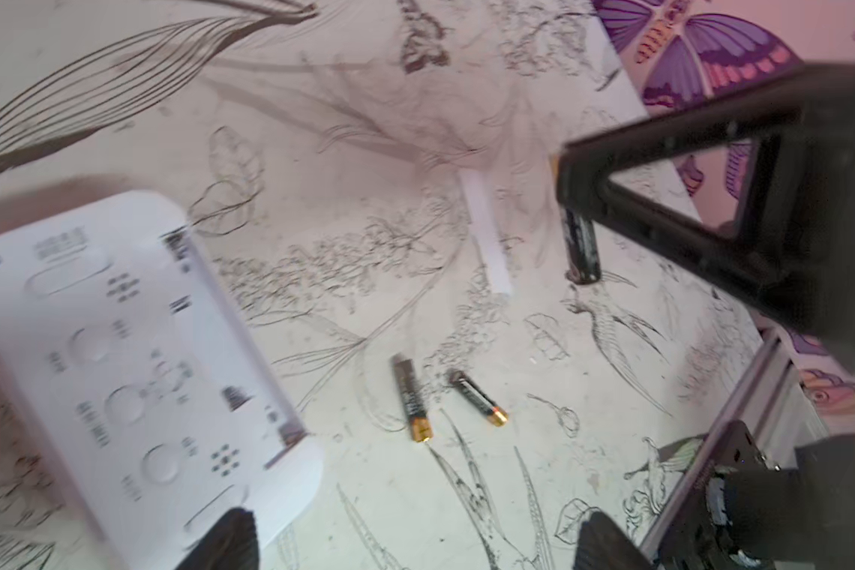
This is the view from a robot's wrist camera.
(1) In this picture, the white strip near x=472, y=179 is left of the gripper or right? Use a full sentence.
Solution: Compared with the jaws, the white strip near x=472, y=179 is off to the right.
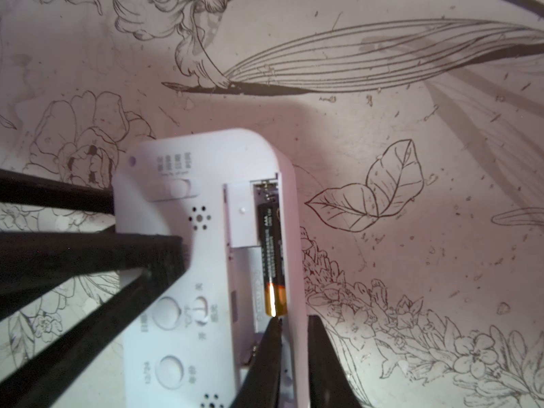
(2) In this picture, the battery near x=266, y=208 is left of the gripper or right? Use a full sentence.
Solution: Compared with the jaws, the battery near x=266, y=208 is off to the left.
